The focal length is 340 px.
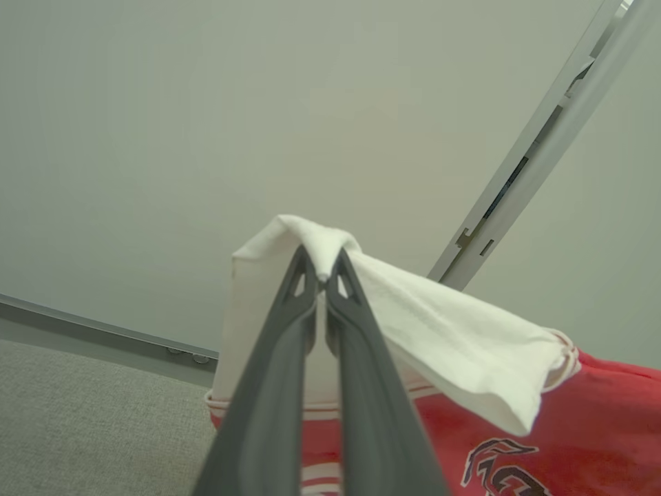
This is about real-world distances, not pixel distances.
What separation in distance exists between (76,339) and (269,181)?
0.467m

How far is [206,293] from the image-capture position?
599 millimetres

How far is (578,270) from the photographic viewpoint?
25.10 inches

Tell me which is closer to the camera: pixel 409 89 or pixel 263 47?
pixel 263 47

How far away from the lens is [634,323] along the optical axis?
2.279ft

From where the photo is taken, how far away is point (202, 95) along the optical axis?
45.5cm

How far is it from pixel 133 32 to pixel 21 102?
0.197 meters

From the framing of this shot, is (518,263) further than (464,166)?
Yes

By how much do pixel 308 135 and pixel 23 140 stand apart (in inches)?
16.71

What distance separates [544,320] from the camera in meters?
0.683

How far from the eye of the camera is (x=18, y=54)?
1.325 feet

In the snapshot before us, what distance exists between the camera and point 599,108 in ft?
1.706

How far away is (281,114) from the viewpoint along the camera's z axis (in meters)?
0.478

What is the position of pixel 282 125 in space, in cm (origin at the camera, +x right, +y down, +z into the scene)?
(-7.0, -18.0, 48.5)

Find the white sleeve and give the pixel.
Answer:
[454, 344]

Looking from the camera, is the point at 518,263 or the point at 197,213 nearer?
the point at 197,213

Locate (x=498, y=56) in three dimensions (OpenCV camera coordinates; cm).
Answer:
(23.9, -27.2, 47.6)

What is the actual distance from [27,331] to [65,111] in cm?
39.6
